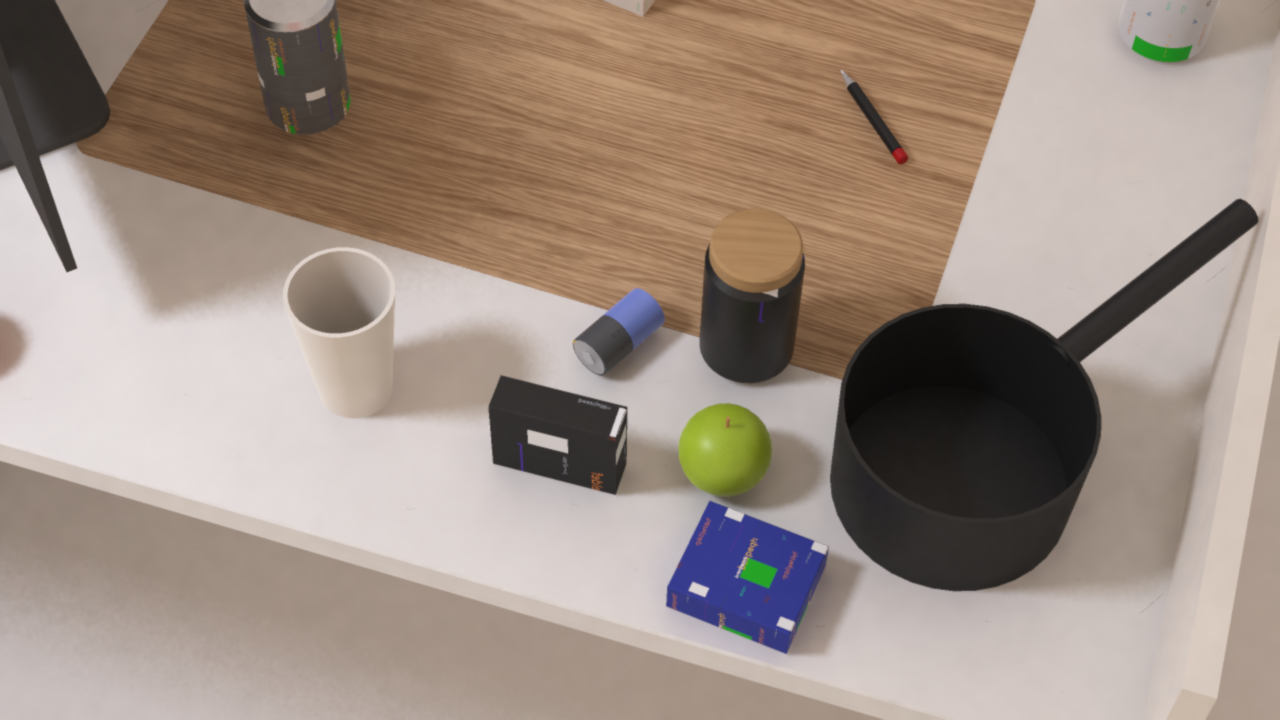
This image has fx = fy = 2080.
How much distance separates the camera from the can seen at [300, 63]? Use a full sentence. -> The can seen at [300, 63] has a depth from the camera of 5.0 ft.
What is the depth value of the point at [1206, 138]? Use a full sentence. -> From the look of it, the point at [1206, 138] is 5.3 ft from the camera.
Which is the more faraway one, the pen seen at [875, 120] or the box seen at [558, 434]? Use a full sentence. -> Of the pen seen at [875, 120] and the box seen at [558, 434], the one with the larger depth is the pen.
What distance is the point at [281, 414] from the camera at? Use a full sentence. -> Looking through the camera, the point at [281, 414] is about 4.8 ft away.
